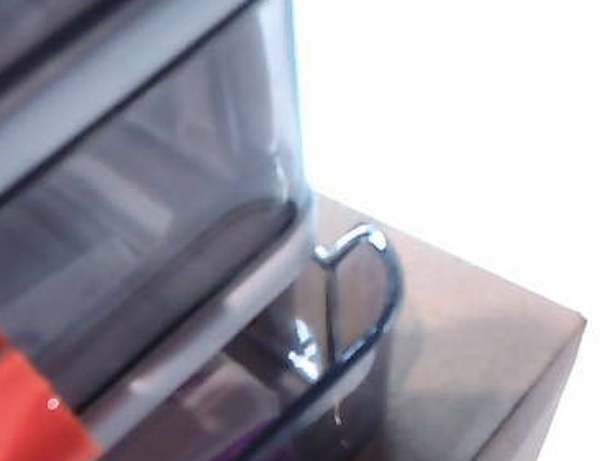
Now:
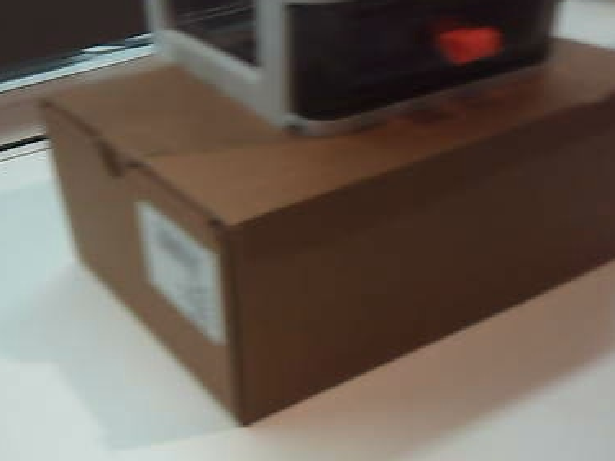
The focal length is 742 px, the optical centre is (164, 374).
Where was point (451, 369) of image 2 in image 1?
out of view
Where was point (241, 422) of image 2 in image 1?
out of view
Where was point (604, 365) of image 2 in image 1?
out of view
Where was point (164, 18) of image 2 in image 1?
out of view
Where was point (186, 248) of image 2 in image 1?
out of view
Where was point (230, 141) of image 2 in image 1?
out of view
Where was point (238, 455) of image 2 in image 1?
out of view
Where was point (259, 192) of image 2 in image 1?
out of view
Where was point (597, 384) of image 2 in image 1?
out of view
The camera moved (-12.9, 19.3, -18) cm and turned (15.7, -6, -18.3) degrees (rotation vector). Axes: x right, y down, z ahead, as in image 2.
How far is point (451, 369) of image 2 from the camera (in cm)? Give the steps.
Match in image 1: out of view, so can't triangulate
Depth by eye ≈ 31.9 cm
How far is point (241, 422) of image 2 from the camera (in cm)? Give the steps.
Match in image 1: out of view, so can't triangulate
Depth by eye ≈ 30.2 cm
